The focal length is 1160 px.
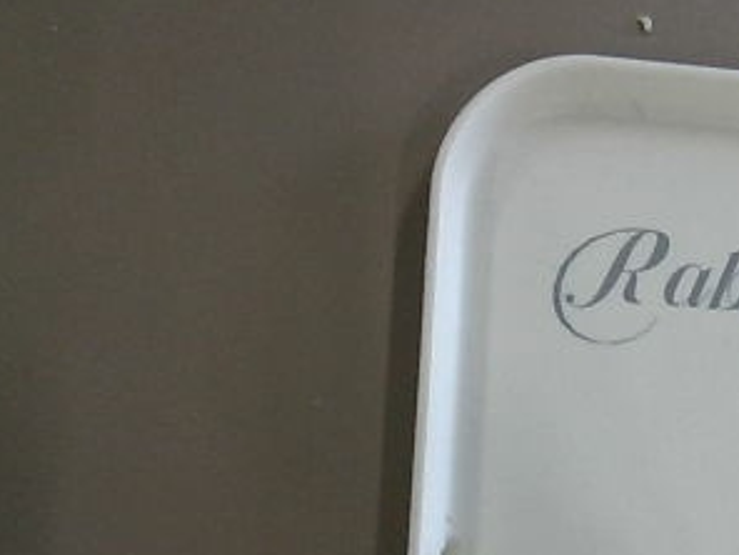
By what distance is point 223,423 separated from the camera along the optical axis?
0.253 meters

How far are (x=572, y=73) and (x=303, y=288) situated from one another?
0.255 ft

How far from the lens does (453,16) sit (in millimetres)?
276

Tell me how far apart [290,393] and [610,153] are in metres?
0.091

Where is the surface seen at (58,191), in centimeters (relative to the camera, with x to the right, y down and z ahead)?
(-6.6, -1.8, 26.4)

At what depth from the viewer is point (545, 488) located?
0.248 m

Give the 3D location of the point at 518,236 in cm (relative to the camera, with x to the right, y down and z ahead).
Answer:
(3.3, -0.9, 26.2)

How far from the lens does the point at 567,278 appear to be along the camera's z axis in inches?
10.24

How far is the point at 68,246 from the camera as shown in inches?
10.30

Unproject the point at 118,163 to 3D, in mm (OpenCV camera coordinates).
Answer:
(-54, -24, 266)

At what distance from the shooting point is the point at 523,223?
26.3cm

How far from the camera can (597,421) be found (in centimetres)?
25.2

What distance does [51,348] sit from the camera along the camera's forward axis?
25.6 centimetres

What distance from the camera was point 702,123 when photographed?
268 mm

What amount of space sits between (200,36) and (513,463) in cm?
11.8

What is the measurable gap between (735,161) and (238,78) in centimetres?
11.5

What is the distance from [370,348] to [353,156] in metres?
0.044
